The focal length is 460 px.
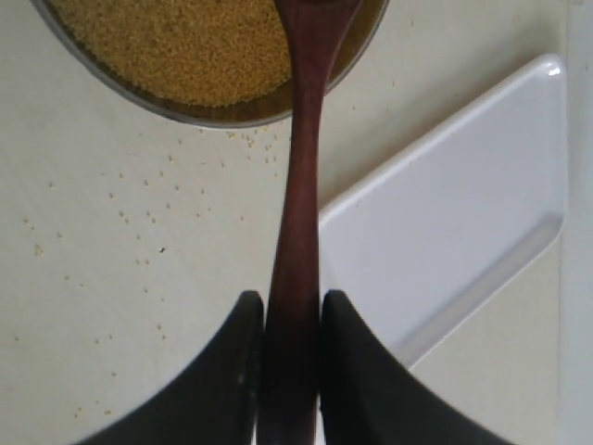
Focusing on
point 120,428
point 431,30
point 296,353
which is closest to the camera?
point 120,428

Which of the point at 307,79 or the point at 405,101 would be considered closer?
the point at 307,79

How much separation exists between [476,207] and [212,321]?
0.236 m

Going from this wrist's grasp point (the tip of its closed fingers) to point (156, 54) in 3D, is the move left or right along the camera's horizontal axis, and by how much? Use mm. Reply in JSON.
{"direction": "left", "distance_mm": 51}

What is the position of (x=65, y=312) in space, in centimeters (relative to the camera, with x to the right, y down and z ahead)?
(-11.7, 5.6, 23.5)

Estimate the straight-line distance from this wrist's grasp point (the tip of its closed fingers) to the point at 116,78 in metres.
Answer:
0.103

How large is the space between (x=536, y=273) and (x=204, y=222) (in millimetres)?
382

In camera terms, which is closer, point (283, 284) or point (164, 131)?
point (283, 284)

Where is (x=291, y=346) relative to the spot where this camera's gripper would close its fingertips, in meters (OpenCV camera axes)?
(0.000, -0.001, -0.020)

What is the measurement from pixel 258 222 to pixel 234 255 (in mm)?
25

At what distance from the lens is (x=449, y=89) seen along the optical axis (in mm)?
322

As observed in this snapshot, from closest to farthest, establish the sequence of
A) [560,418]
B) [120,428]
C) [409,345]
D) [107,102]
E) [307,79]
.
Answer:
1. [120,428]
2. [307,79]
3. [107,102]
4. [409,345]
5. [560,418]

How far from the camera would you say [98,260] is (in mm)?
235

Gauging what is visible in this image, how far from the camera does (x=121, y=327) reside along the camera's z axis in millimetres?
255

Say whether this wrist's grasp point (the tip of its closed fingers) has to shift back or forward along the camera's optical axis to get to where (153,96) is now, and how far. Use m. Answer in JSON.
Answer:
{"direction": "forward", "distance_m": 0.047}

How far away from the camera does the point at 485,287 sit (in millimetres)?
426

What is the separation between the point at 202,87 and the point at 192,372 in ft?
0.430

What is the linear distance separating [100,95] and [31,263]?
0.284 feet

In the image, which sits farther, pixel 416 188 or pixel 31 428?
pixel 416 188

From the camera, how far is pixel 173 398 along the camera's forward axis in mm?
71

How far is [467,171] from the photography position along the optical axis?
14.20 inches

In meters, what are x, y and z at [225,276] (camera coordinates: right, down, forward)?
(-0.042, 0.045, 0.279)

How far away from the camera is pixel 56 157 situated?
208 millimetres

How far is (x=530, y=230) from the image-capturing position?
43.9cm

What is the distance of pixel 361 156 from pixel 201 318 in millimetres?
145

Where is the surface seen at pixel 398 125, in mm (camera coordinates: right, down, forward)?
(70, -53, 309)

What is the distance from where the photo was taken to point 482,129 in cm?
35.2
